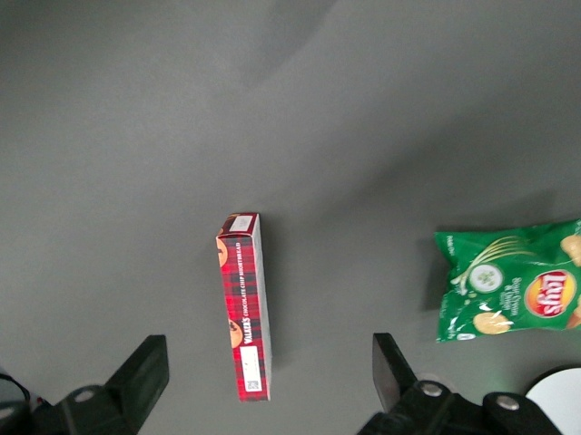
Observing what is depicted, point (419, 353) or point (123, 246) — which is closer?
point (123, 246)

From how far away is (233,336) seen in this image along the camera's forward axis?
16.68 inches

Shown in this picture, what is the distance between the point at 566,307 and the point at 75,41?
0.660m

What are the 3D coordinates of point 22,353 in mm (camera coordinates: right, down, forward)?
(-415, 202, 537)

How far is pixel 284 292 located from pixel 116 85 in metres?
0.338

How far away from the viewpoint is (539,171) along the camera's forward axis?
44.3 cm

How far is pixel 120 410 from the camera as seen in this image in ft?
0.366

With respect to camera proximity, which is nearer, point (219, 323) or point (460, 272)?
point (460, 272)

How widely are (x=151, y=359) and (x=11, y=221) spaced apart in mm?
468

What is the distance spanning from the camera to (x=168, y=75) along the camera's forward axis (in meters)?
0.408

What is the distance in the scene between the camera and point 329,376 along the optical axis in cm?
55.1

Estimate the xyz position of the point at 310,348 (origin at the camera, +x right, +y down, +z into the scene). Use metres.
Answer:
(0.025, 0.192, 0.533)

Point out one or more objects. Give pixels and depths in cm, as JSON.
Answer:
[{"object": "red cookie box", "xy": [245, 308], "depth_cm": 41.1}]

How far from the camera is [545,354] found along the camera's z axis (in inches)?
21.15

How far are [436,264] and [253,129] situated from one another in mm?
305

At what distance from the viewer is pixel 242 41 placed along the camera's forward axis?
39.6cm

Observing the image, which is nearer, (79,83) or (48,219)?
(79,83)

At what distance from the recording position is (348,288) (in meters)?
0.499
